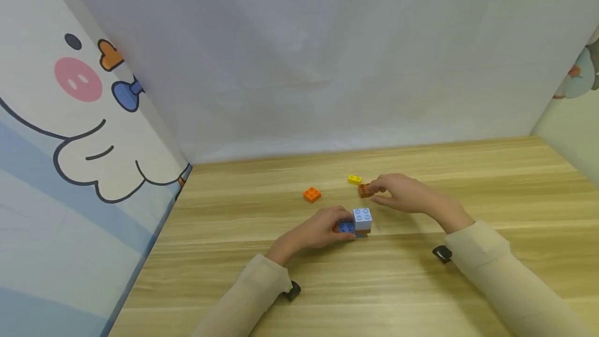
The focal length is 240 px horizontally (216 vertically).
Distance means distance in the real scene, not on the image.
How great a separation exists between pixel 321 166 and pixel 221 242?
32.7cm

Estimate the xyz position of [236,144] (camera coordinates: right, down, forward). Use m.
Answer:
(-0.193, -0.080, 0.685)

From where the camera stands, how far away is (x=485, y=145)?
23.41 inches

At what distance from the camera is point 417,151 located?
622 millimetres

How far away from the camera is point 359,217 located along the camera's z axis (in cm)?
46.1

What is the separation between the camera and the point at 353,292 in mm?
424

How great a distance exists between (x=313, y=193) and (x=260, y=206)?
0.447 feet

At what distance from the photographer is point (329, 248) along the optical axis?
0.507 metres

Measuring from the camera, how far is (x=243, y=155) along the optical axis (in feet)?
2.332

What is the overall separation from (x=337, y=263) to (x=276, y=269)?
0.476 feet

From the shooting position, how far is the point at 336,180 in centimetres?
62.4

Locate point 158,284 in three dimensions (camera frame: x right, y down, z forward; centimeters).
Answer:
(-29.4, 25.7, 48.3)

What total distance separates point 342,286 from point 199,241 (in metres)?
0.331

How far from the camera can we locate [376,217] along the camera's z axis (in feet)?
1.804

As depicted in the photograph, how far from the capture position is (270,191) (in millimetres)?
628

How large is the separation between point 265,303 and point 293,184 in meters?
0.323

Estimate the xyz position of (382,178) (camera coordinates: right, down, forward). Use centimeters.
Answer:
(16.0, 2.0, 48.3)
